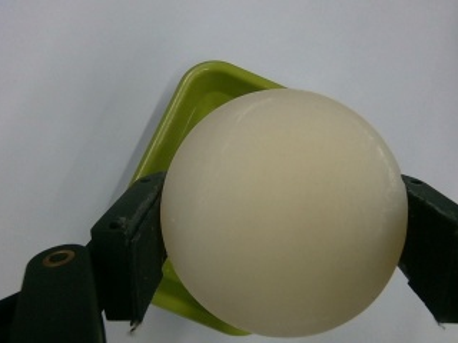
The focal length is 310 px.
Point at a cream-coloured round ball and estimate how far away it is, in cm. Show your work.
Position in the image: (284, 207)
Opposite edges: (162, 213), (407, 213)
Size in the image = 407 - 162 = 245 px
Physical size ≈ 6.2 cm
Depth = focal length × physical size / size in the image = 310 × 6.2 / 245 = 7.8 cm
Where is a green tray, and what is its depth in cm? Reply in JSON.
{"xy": [216, 82], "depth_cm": 17.9}
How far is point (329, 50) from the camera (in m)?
0.222
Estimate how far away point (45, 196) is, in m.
0.182
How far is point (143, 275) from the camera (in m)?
0.072
